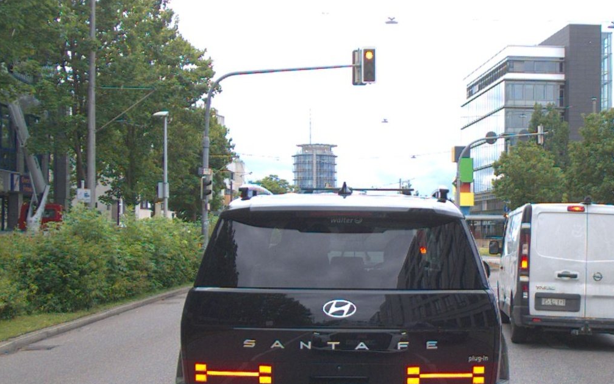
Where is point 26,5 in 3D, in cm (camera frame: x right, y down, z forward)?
(-738, -468, 2681)

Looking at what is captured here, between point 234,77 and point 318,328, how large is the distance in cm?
2485

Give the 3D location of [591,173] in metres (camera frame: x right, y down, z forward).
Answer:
(19.53, -1.25, 66.66)

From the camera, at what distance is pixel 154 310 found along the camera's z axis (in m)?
20.2

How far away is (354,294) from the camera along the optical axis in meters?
4.86

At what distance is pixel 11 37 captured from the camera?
29.3m

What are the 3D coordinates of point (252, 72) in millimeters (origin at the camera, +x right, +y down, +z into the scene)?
(-1562, -3298, 29034)

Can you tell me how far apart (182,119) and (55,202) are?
8763 mm

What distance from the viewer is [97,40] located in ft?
142

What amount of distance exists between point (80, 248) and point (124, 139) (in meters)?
33.3

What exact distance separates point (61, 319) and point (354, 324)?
1290cm

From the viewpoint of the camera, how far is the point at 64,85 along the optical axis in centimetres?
4112

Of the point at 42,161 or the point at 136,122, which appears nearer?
the point at 136,122

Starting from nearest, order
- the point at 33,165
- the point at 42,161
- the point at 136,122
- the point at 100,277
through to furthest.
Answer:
the point at 100,277, the point at 33,165, the point at 136,122, the point at 42,161

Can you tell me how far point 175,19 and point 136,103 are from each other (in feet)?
16.6

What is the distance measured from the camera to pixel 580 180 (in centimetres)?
6594

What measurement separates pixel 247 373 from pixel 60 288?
526 inches

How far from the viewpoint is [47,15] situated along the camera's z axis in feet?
97.2

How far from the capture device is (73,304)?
18.0 metres

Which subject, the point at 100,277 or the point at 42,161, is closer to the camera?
the point at 100,277

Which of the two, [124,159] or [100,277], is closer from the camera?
[100,277]

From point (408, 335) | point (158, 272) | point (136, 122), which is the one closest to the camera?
point (408, 335)

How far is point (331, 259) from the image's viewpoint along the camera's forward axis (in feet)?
22.4
